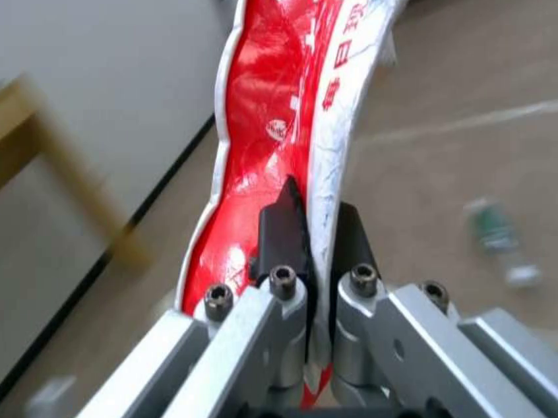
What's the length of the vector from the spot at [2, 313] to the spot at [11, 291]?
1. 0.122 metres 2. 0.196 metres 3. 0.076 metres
3
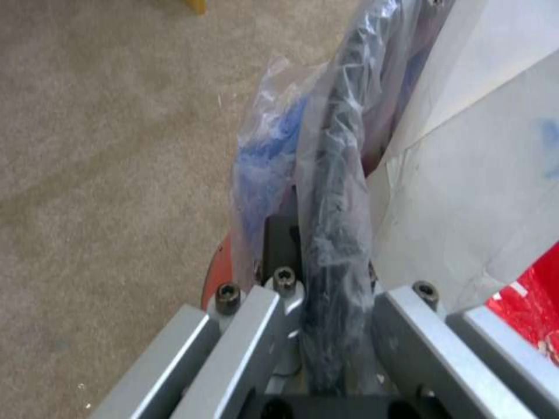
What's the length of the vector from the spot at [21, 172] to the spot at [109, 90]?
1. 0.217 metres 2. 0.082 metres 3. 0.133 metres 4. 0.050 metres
1
